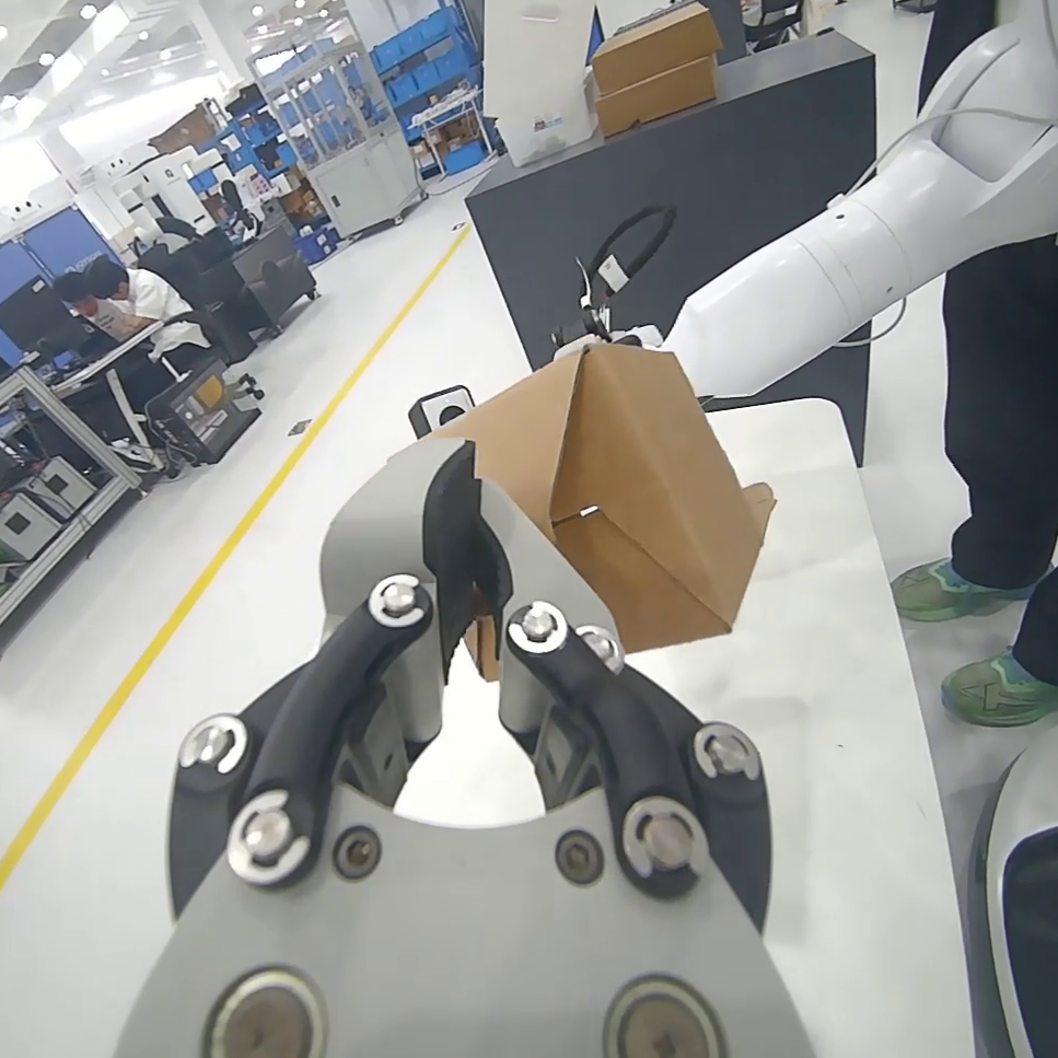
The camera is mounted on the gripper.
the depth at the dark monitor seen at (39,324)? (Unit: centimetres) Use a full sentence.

Along the camera's viewing axis, the dark monitor seen at (39,324) is 259.1 centimetres out.

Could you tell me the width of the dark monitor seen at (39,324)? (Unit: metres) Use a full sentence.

The dark monitor seen at (39,324) has a width of 0.371 metres.

